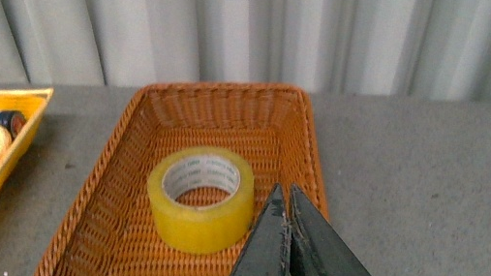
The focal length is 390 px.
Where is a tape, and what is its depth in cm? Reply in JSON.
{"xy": [195, 230], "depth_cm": 36.2}
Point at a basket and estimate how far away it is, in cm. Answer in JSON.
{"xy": [106, 273], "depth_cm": 36.9}
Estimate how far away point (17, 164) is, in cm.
52.3
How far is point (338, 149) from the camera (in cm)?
54.5
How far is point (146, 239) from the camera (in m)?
0.405
